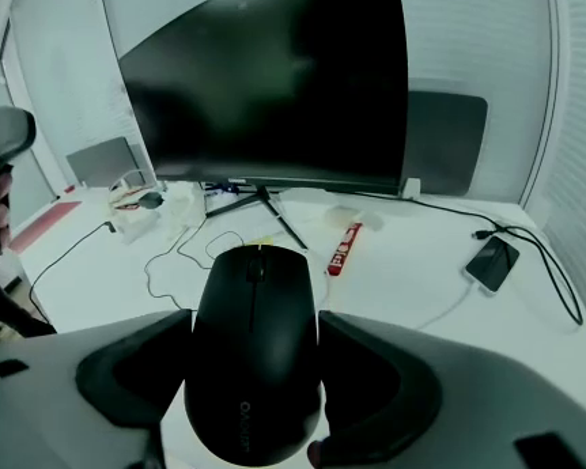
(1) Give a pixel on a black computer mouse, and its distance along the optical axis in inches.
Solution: (254,341), 3.8 in
